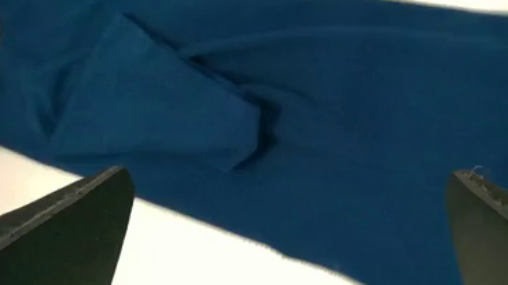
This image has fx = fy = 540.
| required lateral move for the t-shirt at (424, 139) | Right. |
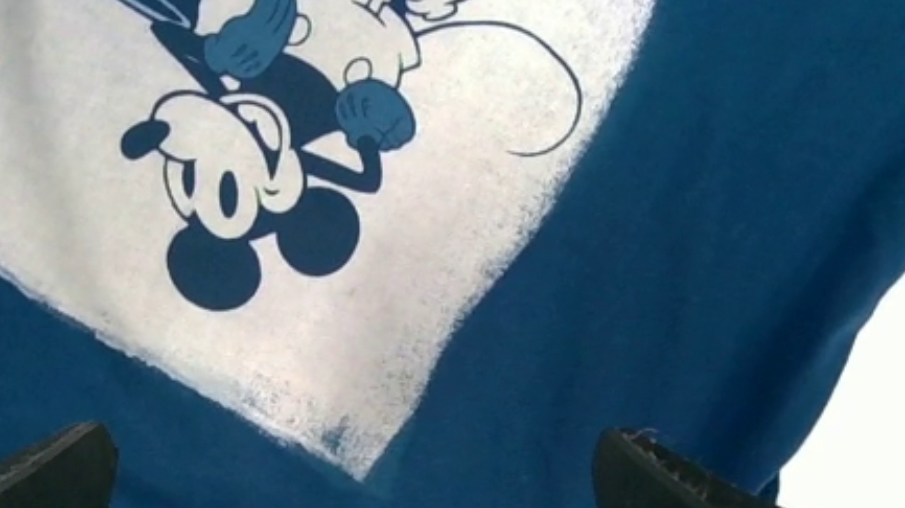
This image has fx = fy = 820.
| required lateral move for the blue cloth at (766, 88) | Right. |
